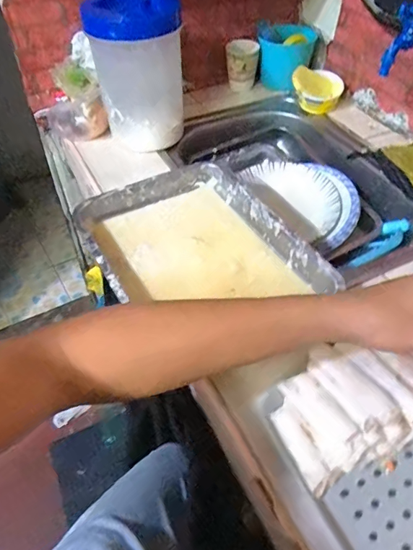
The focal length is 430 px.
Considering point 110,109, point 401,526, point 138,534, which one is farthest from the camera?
point 110,109

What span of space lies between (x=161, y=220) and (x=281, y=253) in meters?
0.20

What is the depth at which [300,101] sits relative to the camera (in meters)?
0.95

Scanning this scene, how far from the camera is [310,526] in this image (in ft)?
1.35

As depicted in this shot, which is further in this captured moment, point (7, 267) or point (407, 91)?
point (7, 267)

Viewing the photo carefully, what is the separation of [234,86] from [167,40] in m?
0.33

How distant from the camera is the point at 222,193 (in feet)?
2.40

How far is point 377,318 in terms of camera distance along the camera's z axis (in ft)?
1.19

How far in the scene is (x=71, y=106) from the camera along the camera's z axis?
877mm

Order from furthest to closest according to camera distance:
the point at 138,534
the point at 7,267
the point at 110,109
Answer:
the point at 7,267
the point at 110,109
the point at 138,534

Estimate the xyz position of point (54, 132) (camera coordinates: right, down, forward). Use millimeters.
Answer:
(-314, -296, 903)

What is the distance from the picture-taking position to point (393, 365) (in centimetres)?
43.1

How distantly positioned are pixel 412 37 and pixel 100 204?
0.57m

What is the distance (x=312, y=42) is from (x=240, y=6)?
179 millimetres

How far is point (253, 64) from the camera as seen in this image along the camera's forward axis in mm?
1001

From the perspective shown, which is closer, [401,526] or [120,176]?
[401,526]

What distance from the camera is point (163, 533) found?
0.59 metres

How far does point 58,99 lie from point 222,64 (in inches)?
15.91

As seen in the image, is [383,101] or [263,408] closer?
[263,408]

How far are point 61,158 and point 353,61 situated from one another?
689mm

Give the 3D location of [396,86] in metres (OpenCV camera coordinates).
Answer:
(0.384, -0.380, 0.866)

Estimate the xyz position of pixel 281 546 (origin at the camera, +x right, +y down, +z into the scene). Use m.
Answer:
(0.070, 0.254, 0.407)

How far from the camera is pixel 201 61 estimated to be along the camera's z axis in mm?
989
